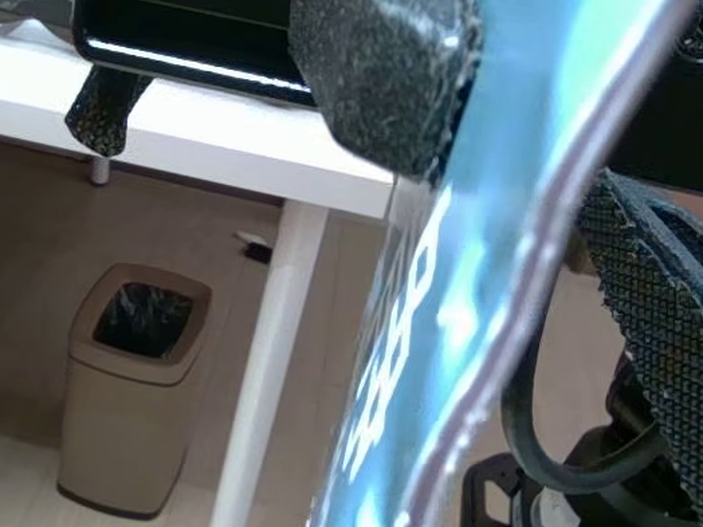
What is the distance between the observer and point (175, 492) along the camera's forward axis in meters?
1.276

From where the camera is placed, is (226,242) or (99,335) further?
(226,242)

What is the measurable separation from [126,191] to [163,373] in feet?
3.153

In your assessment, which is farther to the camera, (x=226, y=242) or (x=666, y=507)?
(x=226, y=242)

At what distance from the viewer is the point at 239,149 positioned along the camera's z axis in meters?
0.670

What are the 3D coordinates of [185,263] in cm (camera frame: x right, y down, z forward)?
(-34.5, 0.4, 176.3)

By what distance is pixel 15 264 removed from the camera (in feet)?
5.241

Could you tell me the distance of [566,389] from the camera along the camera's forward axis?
1.759m

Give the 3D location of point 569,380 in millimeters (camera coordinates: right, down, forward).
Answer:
(406, 226, 1784)

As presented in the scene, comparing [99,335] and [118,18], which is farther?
[99,335]

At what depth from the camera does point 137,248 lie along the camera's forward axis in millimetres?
1759

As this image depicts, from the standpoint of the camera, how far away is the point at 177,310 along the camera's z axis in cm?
114.5

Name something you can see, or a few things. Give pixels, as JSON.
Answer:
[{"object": "sign", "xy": [505, 177]}]

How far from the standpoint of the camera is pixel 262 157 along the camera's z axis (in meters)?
0.672

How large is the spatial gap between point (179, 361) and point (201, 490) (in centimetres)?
31.8

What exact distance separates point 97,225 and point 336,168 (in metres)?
1.219

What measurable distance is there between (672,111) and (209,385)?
1.400 metres

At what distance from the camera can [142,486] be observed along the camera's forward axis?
1166mm
